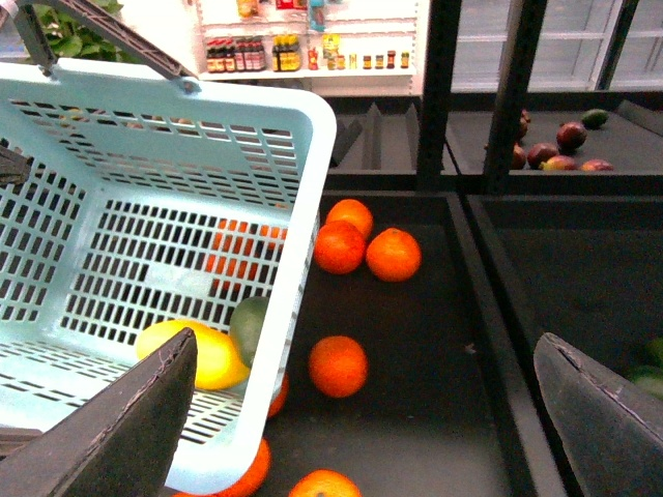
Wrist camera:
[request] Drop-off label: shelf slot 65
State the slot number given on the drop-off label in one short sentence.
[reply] The drop-off label gives slot 65.
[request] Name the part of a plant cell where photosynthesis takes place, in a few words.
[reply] The chloroplast
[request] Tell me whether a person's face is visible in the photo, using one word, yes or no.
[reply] No
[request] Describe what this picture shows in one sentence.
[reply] A pale plastic basket holding a yellow item and a dark green item is tilted over a dark store bin with several round orange fruits, with shelves of bottles and jars in the background.
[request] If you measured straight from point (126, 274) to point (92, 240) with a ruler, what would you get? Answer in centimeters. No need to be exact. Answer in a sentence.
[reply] They're about 7 cm apart.
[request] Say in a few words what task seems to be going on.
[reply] Moving produce with a basket
